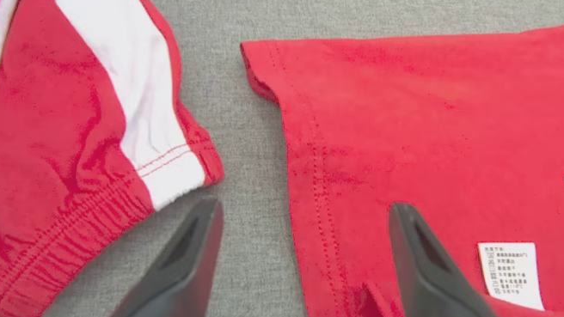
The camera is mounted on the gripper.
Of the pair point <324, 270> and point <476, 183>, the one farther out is point <476, 183>.
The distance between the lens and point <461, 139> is 8.3 inches.
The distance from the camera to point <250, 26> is 9.4 inches.
